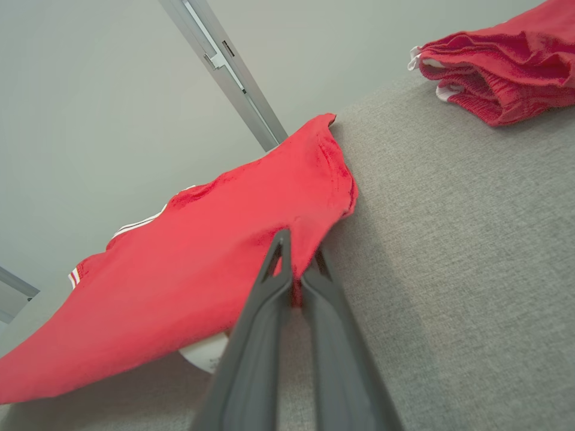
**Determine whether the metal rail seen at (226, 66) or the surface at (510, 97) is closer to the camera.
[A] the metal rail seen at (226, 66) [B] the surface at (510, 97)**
B

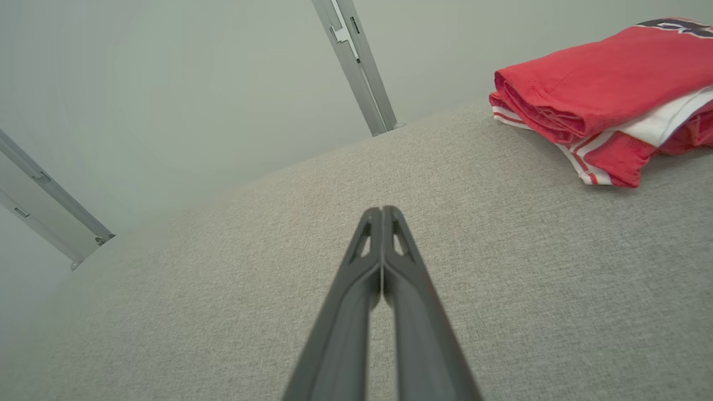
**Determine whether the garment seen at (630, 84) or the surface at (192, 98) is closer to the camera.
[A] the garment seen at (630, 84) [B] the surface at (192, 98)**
A

